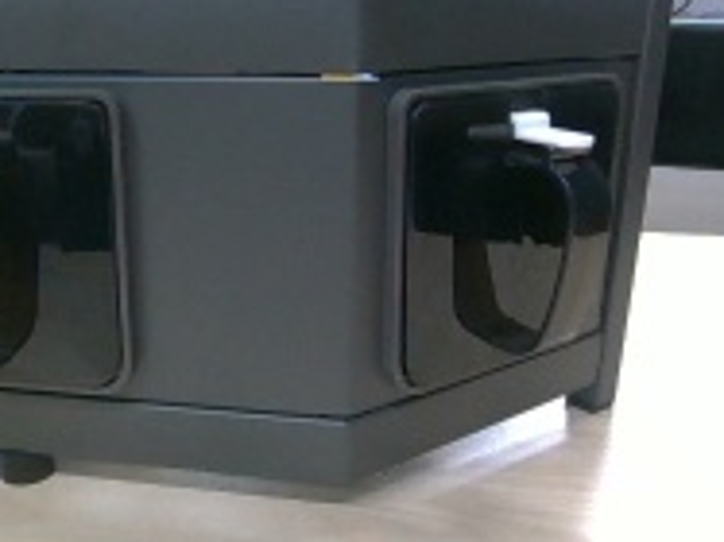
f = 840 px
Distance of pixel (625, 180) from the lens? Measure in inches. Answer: Approximately 8.0 in.
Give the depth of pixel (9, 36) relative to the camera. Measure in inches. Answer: Approximately 6.2 in.
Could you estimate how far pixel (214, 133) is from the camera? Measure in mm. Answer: Approximately 156 mm.
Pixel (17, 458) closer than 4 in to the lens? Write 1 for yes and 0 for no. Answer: 0
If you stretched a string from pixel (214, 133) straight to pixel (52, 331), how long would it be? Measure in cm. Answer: Approximately 5.5 cm.
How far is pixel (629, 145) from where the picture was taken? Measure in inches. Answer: Approximately 7.9 in.
